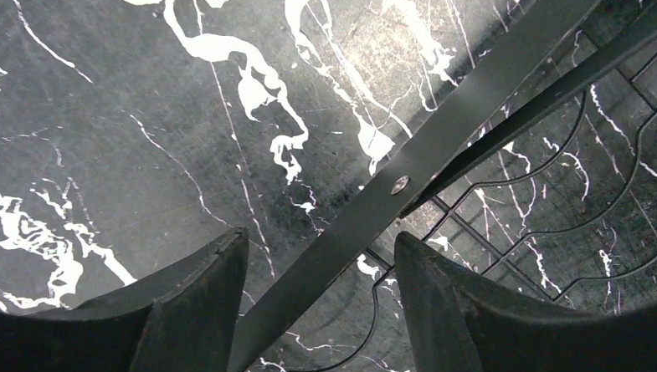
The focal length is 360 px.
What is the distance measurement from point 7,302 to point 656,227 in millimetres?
344

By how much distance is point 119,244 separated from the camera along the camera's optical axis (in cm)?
18.2

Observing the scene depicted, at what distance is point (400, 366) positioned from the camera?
0.20 m

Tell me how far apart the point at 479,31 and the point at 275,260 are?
147 mm

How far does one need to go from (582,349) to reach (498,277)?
161mm

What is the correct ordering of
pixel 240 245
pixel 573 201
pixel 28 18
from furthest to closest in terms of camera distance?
pixel 573 201, pixel 28 18, pixel 240 245

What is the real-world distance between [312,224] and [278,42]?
88mm

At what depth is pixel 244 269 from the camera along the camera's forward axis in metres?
0.14

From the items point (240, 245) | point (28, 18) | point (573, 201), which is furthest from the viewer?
point (573, 201)

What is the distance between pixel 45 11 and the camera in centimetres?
16.0

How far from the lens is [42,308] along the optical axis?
18.8 centimetres

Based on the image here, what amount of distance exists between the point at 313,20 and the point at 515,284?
0.17m

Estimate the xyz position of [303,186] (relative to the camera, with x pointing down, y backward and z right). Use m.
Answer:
(0.000, -0.179, -0.012)

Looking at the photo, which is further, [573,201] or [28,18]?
[573,201]

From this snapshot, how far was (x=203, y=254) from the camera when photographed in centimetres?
10.9

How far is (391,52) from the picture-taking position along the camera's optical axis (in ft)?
0.55

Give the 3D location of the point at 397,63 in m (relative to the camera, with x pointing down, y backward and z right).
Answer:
(-0.057, -0.169, 0.032)

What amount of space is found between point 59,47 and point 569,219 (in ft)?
0.86

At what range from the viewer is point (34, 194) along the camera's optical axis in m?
0.18

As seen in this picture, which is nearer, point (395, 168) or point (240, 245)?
point (240, 245)

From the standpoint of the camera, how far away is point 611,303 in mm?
197

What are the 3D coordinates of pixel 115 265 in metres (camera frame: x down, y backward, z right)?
(0.041, -0.184, -0.111)
